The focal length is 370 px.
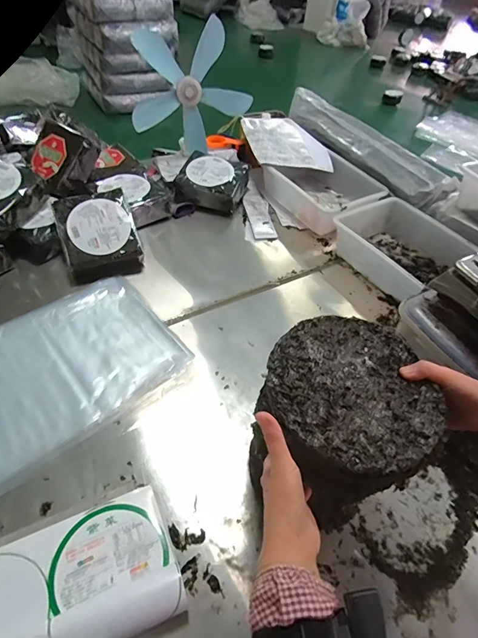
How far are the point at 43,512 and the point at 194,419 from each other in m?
0.289

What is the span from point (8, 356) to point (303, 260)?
0.793 m

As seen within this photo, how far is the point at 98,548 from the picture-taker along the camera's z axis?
56.2cm

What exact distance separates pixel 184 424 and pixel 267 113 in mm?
1214

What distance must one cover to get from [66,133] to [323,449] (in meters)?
1.133

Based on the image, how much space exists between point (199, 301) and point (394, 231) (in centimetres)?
64.8

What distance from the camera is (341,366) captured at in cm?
45.4

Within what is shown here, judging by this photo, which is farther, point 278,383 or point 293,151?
point 293,151

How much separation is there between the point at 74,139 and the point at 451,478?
1.232 m

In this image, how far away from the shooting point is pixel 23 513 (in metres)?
0.620

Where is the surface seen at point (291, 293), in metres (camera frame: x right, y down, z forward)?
(0.134, -0.065, 0.950)

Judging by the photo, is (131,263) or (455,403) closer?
(455,403)

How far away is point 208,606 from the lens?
55.4 centimetres

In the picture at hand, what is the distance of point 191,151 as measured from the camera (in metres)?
1.310

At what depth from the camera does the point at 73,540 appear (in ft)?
1.871

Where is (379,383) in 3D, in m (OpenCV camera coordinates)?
(0.168, 0.077, 0.446)

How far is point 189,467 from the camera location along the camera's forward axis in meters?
0.681

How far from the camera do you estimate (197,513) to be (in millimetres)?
629

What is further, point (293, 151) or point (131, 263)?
point (293, 151)

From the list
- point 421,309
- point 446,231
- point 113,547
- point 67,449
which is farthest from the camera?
point 446,231

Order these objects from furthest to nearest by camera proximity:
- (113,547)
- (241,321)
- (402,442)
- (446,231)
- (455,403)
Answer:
(446,231) → (241,321) → (113,547) → (455,403) → (402,442)

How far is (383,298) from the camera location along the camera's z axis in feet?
3.241

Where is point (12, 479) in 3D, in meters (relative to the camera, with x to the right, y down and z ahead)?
(-0.391, 0.277, 0.647)
